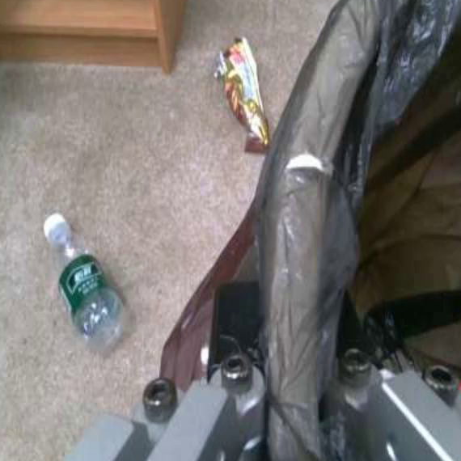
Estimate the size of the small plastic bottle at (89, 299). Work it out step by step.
True span ≈ 19.4 cm
Edges: (44, 226), (116, 341)
Span in pixels = √((116 − 44)² + (341 − 226)²) = 136 px
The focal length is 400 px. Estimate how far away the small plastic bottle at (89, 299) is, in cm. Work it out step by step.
Depth = focal length × true span ÷ span in pixels = 400 × 19.4 ÷ 136 = 57.1 cm
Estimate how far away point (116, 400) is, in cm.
52.2
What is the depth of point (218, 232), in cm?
61.5
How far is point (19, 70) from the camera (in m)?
0.799
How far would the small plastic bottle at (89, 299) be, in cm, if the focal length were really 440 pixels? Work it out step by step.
Depth = focal length × true span ÷ span in pixels = 440 × 19.4 ÷ 136 = 62.8 cm
